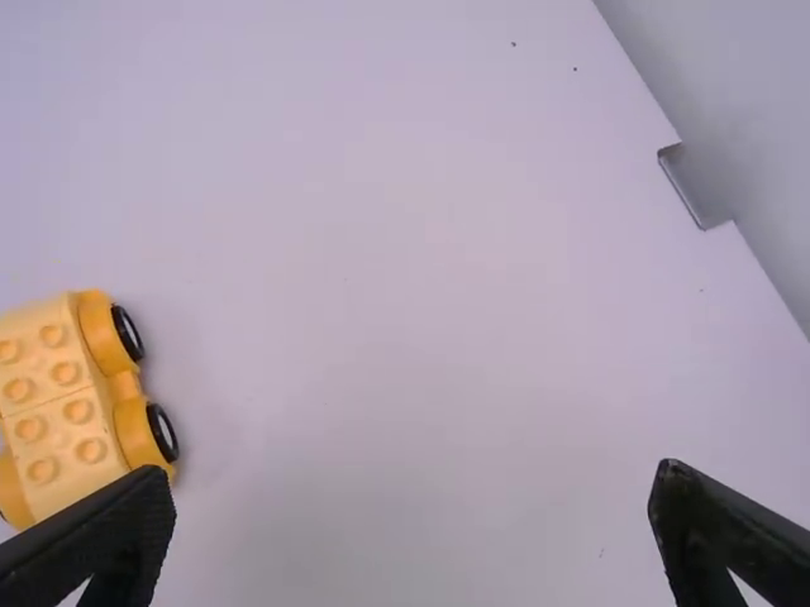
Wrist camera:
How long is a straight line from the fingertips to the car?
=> 15.3 centimetres
